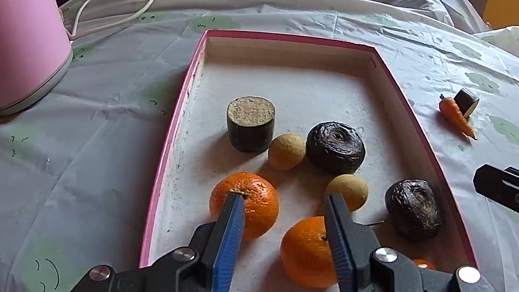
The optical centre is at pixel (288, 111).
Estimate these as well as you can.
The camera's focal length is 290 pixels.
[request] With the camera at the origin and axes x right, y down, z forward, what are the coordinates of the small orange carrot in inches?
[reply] (7.1, -0.5, 10.6)
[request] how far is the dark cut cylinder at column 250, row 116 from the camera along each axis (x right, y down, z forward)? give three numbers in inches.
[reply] (-0.9, -0.2, 7.8)
